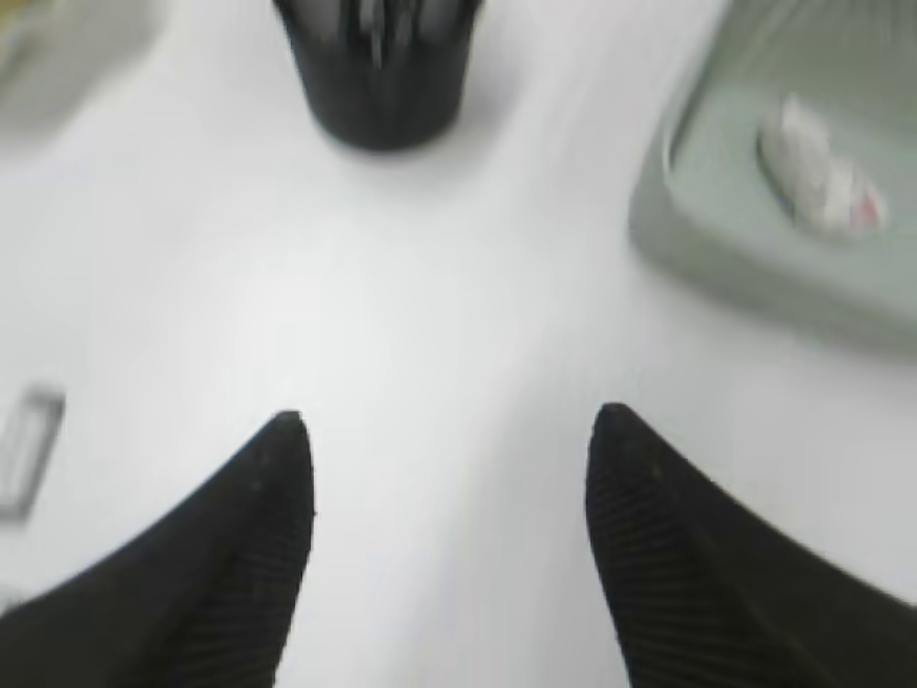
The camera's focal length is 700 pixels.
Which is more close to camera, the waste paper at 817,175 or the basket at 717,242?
The nearer to the camera, of the waste paper at 817,175 and the basket at 717,242, is the basket.
